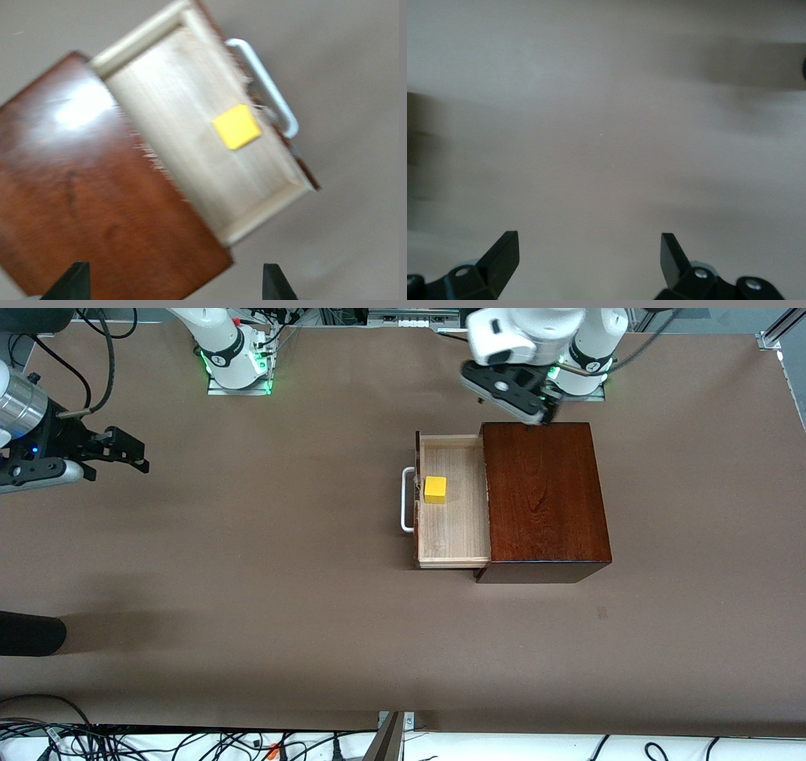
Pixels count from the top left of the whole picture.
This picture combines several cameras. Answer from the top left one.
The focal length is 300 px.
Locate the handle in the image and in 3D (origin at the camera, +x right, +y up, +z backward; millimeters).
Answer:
(265,88), at (99, 92, -445)

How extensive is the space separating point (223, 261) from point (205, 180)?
0.13 metres

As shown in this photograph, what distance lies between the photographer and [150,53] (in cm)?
44.5

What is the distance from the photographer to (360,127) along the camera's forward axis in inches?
23.36

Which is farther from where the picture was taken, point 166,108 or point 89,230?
point 166,108

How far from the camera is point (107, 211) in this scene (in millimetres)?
377

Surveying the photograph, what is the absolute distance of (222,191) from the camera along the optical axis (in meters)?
0.48

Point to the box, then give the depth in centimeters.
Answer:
(65, 178), 36.9 centimeters

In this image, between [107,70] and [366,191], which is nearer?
[107,70]

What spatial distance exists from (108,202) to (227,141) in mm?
189

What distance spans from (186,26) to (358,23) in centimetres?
35.6

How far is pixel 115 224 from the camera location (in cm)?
37.9

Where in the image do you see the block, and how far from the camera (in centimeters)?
(237, 125), 43.1 centimeters

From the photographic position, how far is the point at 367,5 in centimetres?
56.7

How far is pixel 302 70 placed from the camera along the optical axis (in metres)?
0.58

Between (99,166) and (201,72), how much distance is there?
0.683ft

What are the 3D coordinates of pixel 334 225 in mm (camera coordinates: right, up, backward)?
(285, -160, -614)

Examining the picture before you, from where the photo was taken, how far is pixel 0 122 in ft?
1.17

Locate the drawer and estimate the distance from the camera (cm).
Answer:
(179, 103), 45.7 cm

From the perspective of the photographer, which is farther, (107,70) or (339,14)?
(339,14)

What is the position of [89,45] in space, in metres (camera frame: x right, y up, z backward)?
(-0.206, 0.195, -0.553)
